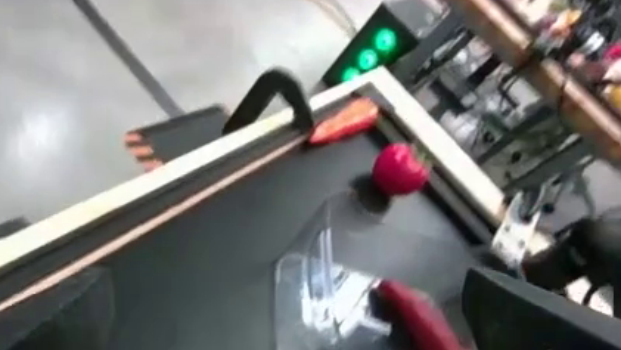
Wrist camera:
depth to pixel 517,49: 1.6 m
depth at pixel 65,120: 1.4 m
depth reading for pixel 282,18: 2.6 m
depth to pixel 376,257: 0.6 m
